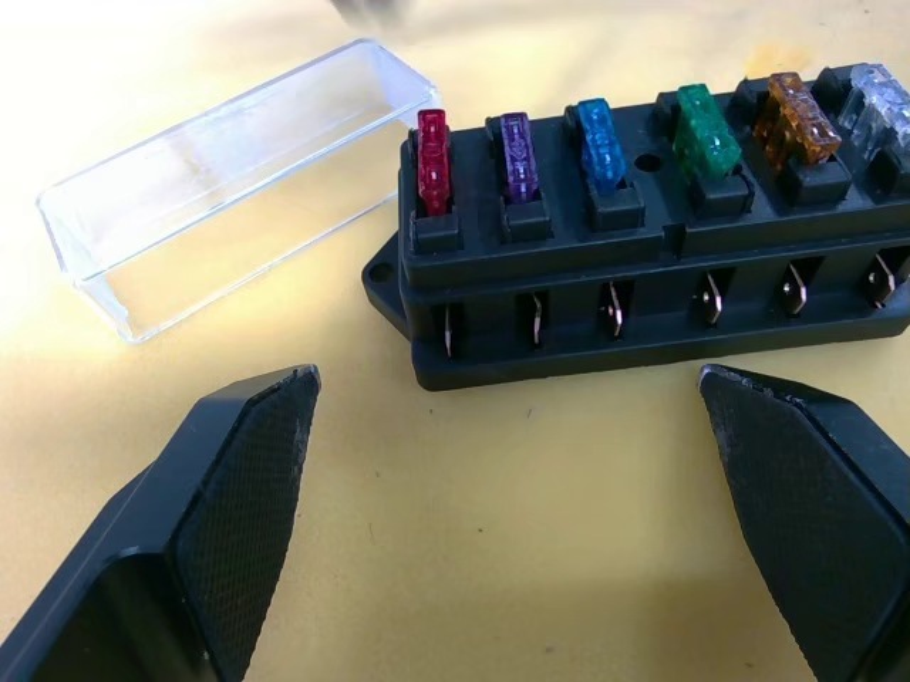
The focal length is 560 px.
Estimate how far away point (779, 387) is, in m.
0.080
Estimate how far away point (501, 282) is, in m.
0.098
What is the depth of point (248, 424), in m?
0.071
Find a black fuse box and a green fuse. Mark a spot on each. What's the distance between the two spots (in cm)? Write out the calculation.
Black fuse box: pixel (671, 269), depth ~ 9.5 cm
Green fuse: pixel (705, 149), depth ~ 9.1 cm
Difference in the image plane ~ 2.0 cm
Depth difference = 9.5 - 9.1 = 0.4 cm
Total distance = sqrt(difference in the image plane**2 + depth difference**2) = sqrt(2.0**2 + 0.4**2) = 2.0 cm
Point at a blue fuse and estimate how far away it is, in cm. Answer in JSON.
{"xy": [602, 152], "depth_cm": 9.5}
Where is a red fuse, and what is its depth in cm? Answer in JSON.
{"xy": [434, 191], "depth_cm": 9.9}
